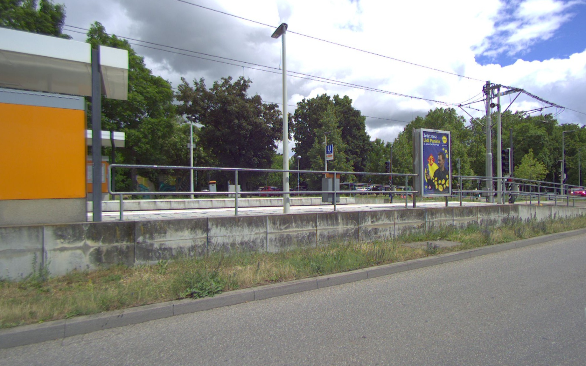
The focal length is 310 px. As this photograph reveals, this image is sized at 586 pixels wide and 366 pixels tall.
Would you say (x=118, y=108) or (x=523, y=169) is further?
(x=523, y=169)

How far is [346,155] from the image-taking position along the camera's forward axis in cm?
3481

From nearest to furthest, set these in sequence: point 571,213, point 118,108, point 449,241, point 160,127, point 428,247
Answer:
point 428,247
point 449,241
point 571,213
point 118,108
point 160,127

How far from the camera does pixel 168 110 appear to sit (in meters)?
25.6

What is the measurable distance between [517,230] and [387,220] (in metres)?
3.79

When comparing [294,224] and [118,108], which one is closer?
[294,224]

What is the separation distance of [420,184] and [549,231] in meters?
4.08

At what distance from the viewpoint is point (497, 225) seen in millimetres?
9960

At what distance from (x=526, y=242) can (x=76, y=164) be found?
1013 cm

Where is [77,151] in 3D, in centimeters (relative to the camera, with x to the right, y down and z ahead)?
(-340, -47, 498)

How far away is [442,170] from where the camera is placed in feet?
30.3

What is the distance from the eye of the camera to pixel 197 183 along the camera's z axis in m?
34.4

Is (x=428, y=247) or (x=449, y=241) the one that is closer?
(x=428, y=247)

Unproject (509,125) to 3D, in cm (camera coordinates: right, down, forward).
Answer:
(5000, -1277, 7163)

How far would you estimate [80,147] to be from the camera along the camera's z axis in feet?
16.6

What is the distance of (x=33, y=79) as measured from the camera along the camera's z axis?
573cm

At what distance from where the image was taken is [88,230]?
495 cm

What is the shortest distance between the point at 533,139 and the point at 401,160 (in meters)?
37.3

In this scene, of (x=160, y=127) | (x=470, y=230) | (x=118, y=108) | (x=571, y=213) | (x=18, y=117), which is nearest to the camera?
(x=18, y=117)

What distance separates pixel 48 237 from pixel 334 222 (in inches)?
206

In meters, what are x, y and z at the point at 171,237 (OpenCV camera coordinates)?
(-2.11, 0.90, 5.48)

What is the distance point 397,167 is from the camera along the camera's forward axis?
34277 millimetres

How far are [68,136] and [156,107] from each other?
19394 mm
